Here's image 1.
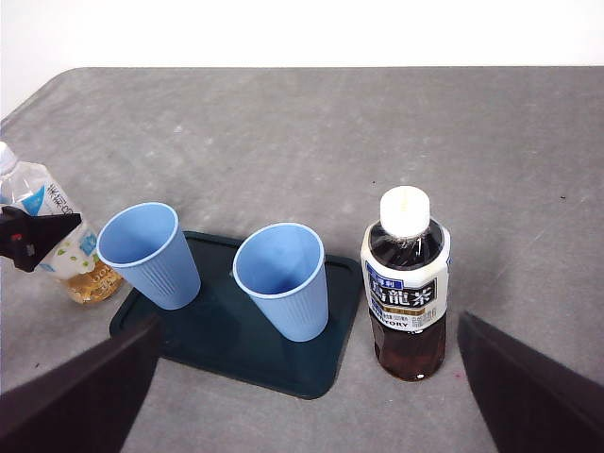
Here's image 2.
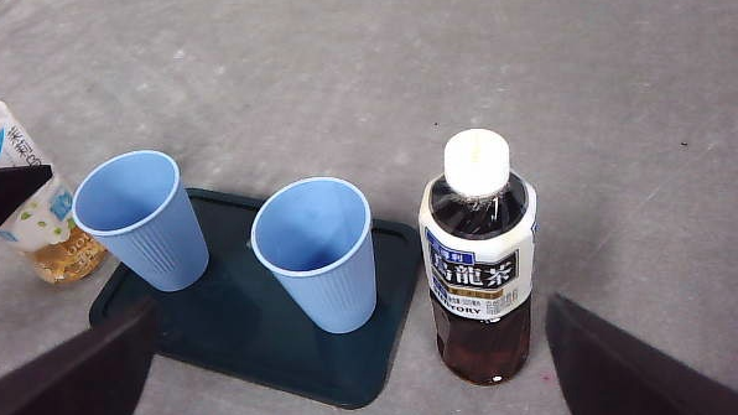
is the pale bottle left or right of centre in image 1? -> left
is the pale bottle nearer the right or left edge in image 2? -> left
